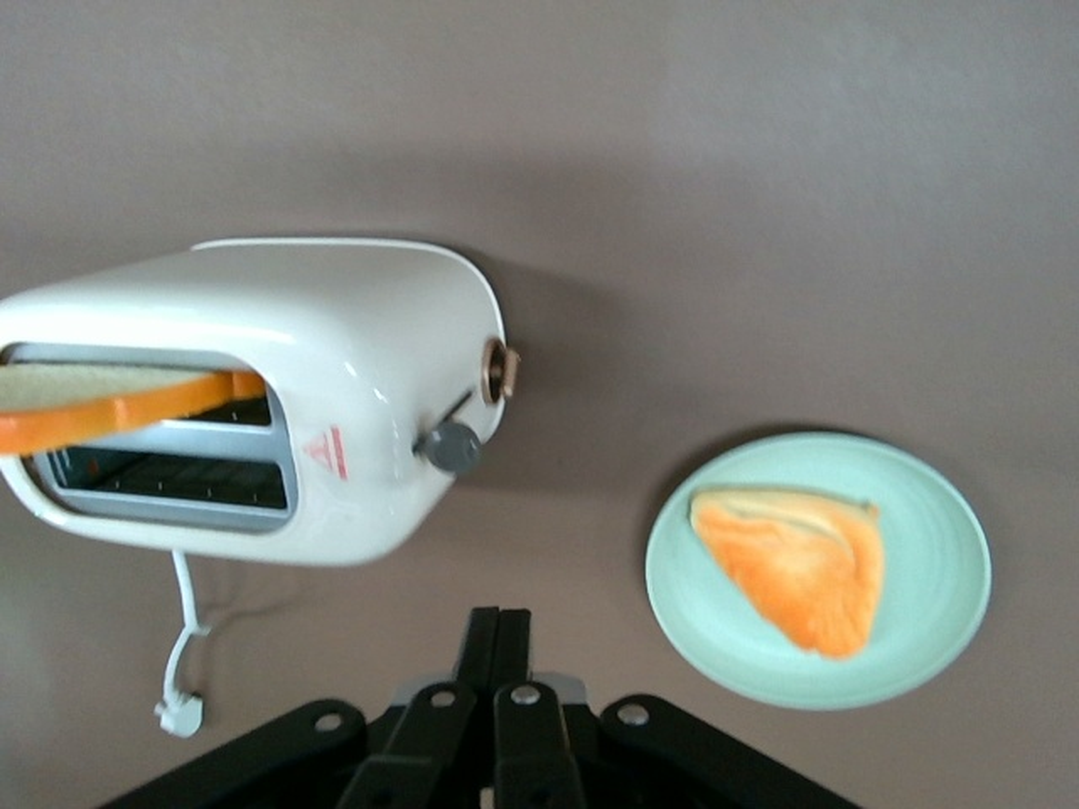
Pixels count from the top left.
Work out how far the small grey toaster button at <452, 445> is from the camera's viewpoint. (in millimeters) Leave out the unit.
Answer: 272
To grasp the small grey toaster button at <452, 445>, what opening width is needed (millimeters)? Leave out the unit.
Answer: 23
